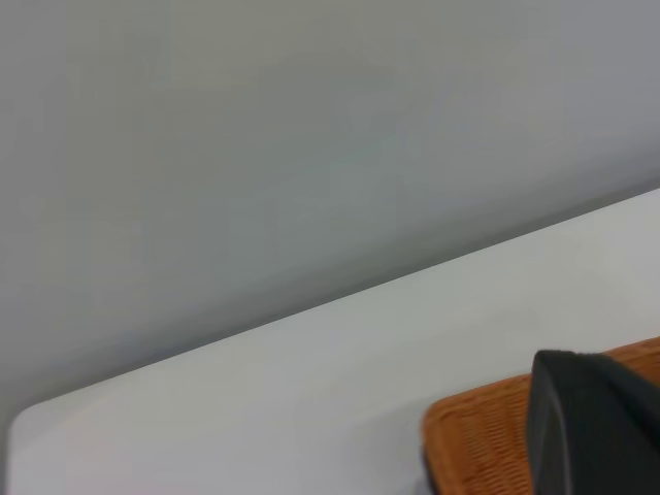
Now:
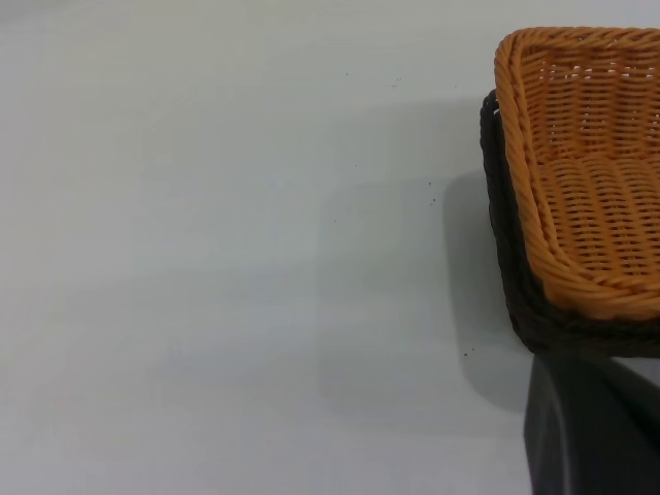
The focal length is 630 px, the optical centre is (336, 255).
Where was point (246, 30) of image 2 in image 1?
[233, 393]
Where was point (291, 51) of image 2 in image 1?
[272, 402]
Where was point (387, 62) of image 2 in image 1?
[346, 392]
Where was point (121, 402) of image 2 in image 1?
out of view
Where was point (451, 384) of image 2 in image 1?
out of view
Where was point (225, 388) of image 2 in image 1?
out of view
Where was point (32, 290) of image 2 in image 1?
out of view
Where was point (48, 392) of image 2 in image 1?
out of view
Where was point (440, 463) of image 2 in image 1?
out of view
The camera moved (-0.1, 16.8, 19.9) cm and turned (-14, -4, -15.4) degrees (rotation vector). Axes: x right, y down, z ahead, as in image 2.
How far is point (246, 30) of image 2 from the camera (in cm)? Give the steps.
Match in image 1: (233, 393)
Lens distortion: small
Without the rotation = (233, 393) rotated by (14, 4, 15.4) degrees = (267, 213)
Shift in y = 213 - 30 = 183 px
Pixels from centre = 213 - 255 = -42 px
Depth = (focal length × move down - pixels from centre × move ahead) / shift = (630 × 16.8 - (-42) × 19.9) / 183 = (10584 - (-835.8)) / 183 = 11419.8 / 183 = 62.4 cm
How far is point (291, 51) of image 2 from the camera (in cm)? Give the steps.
Match in image 1: (272, 402)
Lens distortion: small
Without the rotation = (272, 402) rotated by (14, 4, 15.4) degrees = (302, 231)
Shift in y = 231 - 51 = 180 px
Pixels from centre = 231 - 255 = -24 px
Depth = (focal length × move down - pixels from centre × move ahead) / shift = (630 × 16.8 - (-24) × 19.9) / 180 = (10584 - (-477.6)) / 180 = 11061.6 / 180 = 61.5 cm
